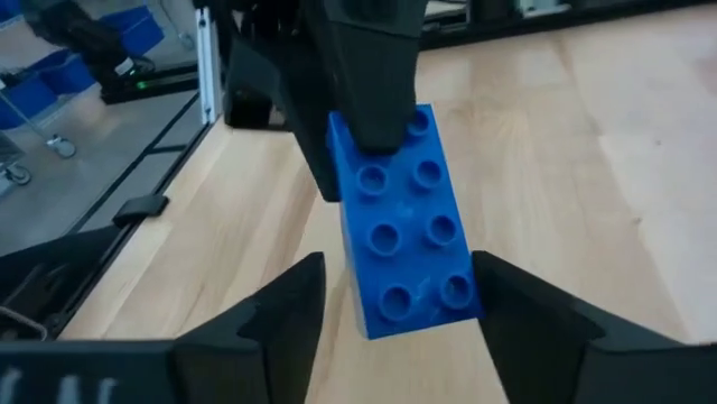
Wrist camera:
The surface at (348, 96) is 16.0cm above the tabletop.
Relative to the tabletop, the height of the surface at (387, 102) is 15.5cm.
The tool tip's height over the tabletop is 11.7cm.
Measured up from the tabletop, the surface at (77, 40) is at 11.4cm.
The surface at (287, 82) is 15.2cm above the tabletop.
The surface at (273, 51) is 15.9cm above the tabletop.
